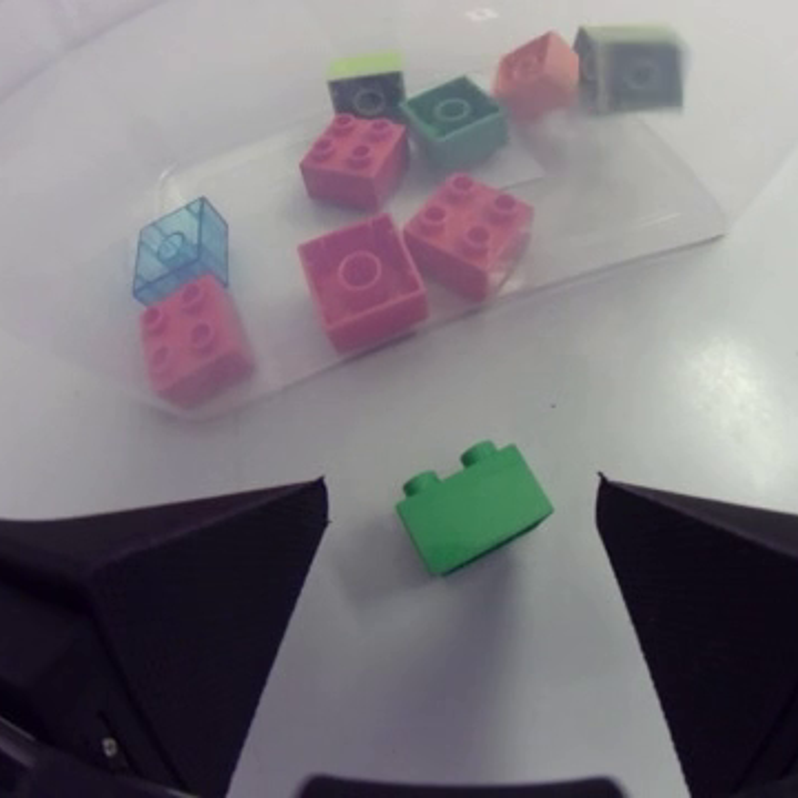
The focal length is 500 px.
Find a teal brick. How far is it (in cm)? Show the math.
Location: (468, 510)
Endpoints: (411, 536), (531, 472)
Size in pixels = sqrt((531 - 411)^2 + (536 - 472)^2) = 136 px
Real size ≈ 3.1 cm
Depth = focal length * real size / size in pixels = 500 * 3.1 / 136 = 11.4 cm
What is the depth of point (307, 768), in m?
0.106
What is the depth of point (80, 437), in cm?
15.0
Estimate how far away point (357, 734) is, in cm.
11.1
